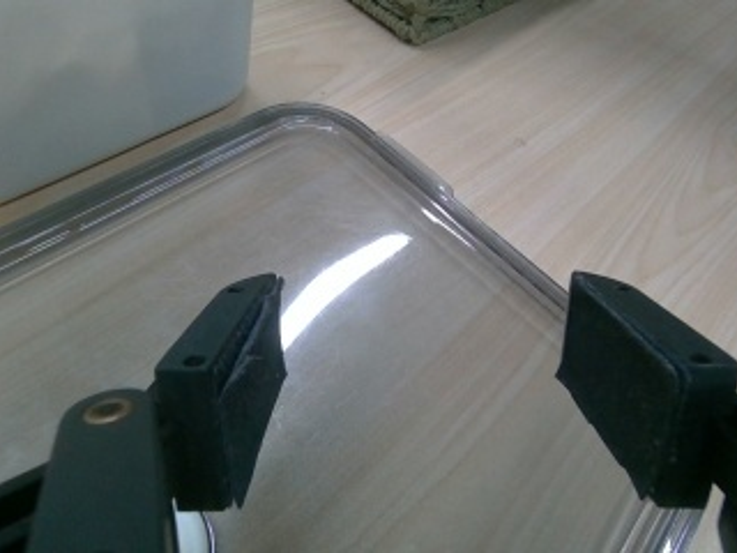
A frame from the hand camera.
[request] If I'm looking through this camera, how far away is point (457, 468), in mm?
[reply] 145
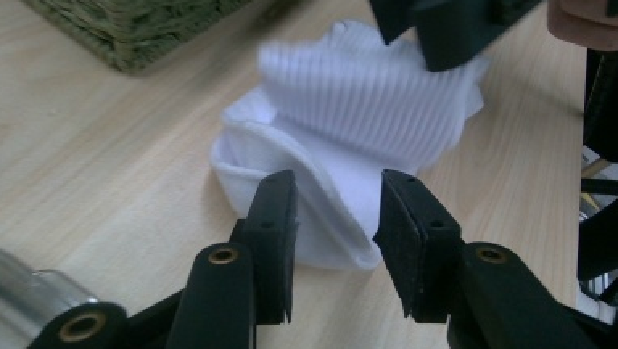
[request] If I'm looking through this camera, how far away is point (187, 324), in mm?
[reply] 52
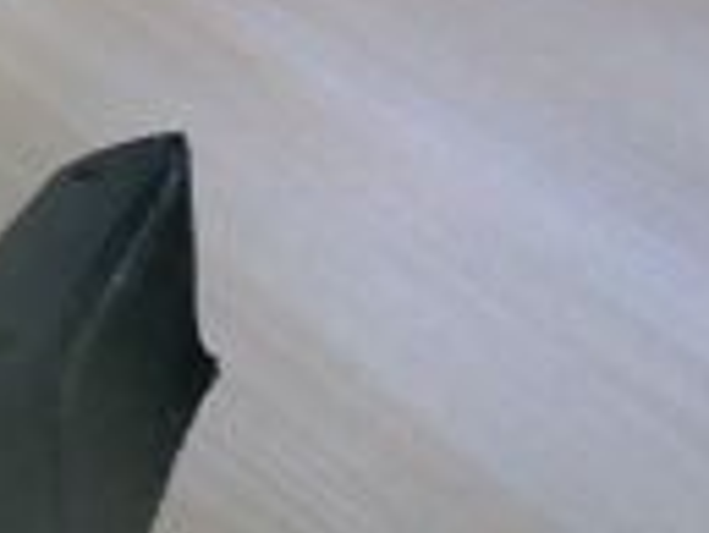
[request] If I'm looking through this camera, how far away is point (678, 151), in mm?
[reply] 167
